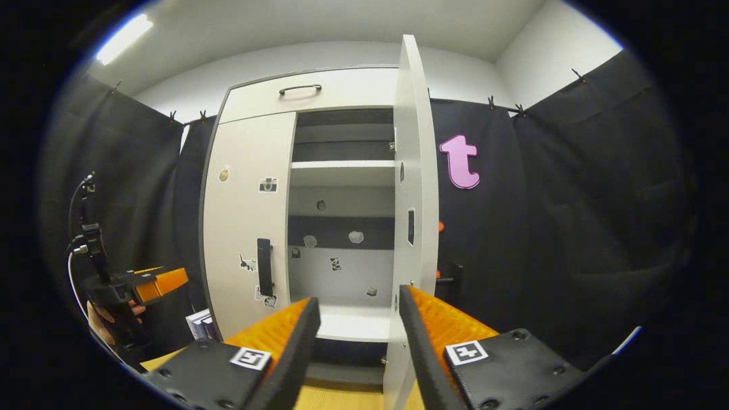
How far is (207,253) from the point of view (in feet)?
1.52

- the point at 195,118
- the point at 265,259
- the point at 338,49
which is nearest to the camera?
the point at 265,259

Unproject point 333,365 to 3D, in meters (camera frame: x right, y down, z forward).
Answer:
(-0.098, 0.613, 0.537)

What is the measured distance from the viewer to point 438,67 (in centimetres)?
151.3

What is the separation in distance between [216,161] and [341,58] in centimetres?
168.3

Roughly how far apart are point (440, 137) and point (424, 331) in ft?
3.33

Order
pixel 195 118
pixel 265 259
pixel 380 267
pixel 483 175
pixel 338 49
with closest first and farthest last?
pixel 265 259
pixel 380 267
pixel 483 175
pixel 195 118
pixel 338 49

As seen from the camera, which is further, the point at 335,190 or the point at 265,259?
the point at 335,190

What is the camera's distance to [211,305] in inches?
18.00

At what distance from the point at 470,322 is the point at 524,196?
42.03 inches

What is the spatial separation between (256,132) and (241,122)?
7.9 centimetres

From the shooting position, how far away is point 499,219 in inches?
33.82

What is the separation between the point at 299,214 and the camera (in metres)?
0.75

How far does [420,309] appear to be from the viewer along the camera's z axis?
0.11 meters

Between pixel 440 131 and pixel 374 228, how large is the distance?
63.5 centimetres

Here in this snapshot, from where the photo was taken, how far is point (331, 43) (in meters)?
1.55

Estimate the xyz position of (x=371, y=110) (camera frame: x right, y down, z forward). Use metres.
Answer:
(0.020, -0.265, 0.494)

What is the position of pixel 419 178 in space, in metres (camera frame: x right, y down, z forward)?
(0.054, -0.029, 0.205)

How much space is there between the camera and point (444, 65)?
59.54 inches

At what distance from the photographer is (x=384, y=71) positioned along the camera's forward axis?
0.50 meters

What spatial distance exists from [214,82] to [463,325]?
2.38 m

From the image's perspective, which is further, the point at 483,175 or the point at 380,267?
the point at 483,175

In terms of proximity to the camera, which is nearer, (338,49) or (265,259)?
(265,259)
